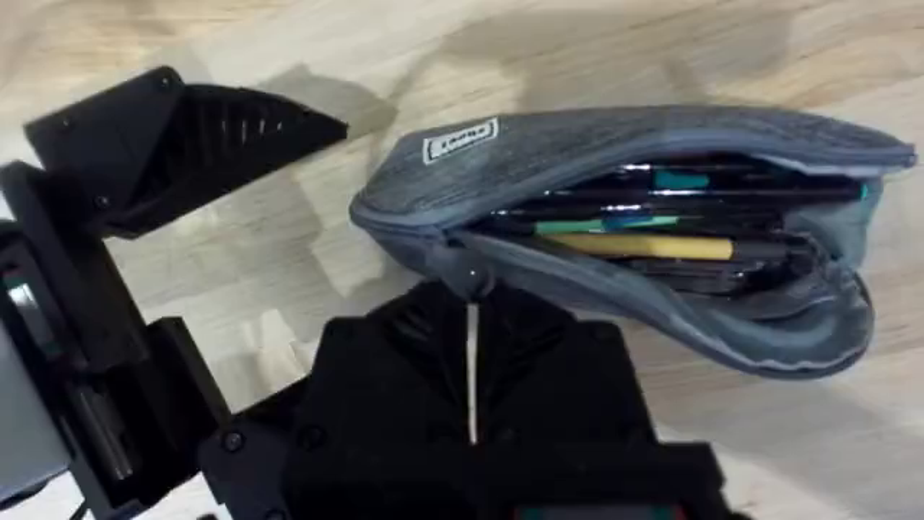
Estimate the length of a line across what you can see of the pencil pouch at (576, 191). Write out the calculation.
Real size ≈ 22.3 cm
Endpoints: (395, 146), (859, 263)
Size in the image = √((859 - 395)² + (263 - 146)²) = 479 px
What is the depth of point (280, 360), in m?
0.328
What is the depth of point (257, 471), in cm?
17.9
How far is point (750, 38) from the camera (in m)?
0.257
